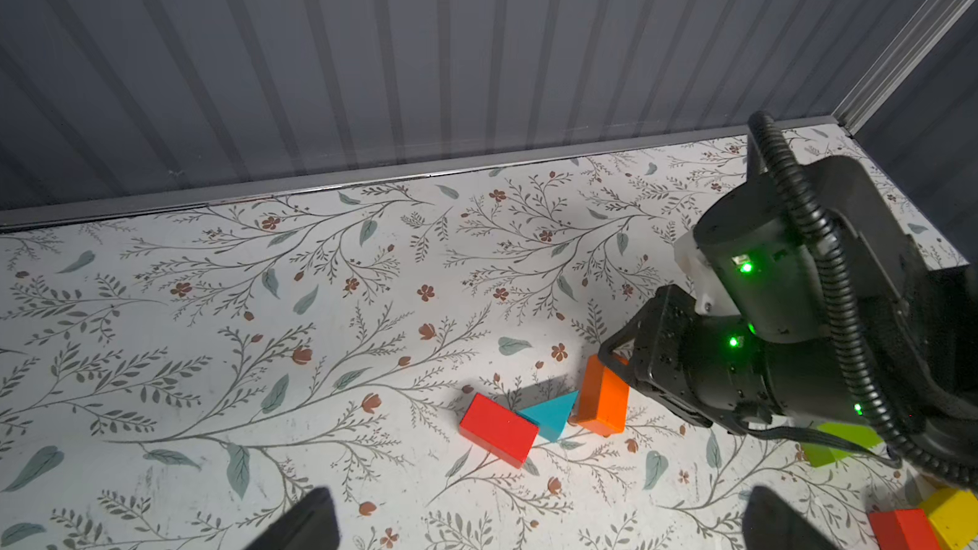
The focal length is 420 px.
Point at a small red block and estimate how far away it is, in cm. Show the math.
Pixel: (495, 427)
Edge pixels: (465, 412), (530, 448)
Apparent span = sqrt((530 - 465)^2 + (448 - 412)^2) = 74 px
Actual span: about 5.8 cm
Depth = focal length * actual span / apparent span = 420 * 5.8 / 74 = 32.9 cm
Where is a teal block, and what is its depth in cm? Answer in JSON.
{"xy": [548, 414], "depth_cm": 34.0}
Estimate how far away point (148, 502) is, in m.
0.291
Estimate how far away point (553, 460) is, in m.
0.351
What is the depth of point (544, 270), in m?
0.451
